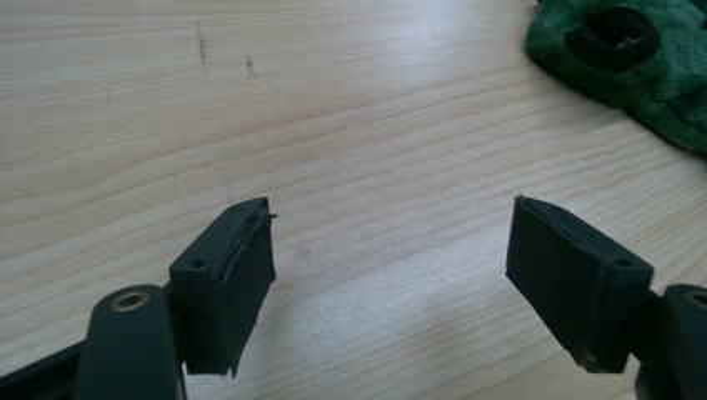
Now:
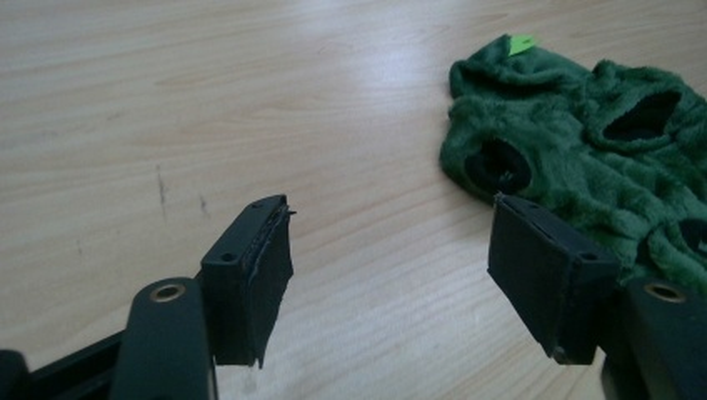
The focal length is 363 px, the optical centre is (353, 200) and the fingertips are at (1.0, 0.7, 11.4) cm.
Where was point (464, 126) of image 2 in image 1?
[559, 6]
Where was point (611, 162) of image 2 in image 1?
out of view
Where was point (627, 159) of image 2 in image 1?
out of view
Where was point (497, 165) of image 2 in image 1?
[613, 32]
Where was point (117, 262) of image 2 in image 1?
[150, 113]
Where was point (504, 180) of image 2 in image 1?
[624, 46]
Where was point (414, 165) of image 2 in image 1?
[492, 48]
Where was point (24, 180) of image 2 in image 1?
[45, 22]
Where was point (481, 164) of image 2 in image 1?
[589, 33]
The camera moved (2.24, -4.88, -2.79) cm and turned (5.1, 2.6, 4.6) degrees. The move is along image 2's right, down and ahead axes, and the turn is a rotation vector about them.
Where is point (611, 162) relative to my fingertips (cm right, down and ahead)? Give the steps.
Same point in image 1: out of view, so can't triangulate
Estimated depth ≈ 22.1 cm
Right of the camera = (x - centre x) × depth / focal length = (611 - 353) × 22.1 / 363 = 15.7 cm
Down from the camera = (y - centre y) × depth / focal length = (162 - 200) × 22.1 / 363 = -2.3 cm
From the fingertips = (right, down, depth) - fingertips = (15.7, -2.3, 22.1) - (1.0, 0.7, 11.4) = (14.7, -3.0, 10.7) cm
Between the fingers? no
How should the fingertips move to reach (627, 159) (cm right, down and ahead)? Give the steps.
Same point in image 1: out of view, so can't triangulate
Estimated depth ≈ 21.9 cm
Right of the camera ≈ 16.7 cm
Down from the camera ≈ -2.5 cm
From the fingertips = (right, down, depth) - fingertips = (16.7, -2.5, 21.9) - (1.0, 0.7, 11.4) = (15.7, -3.2, 10.5) cm
Between the fingers? no
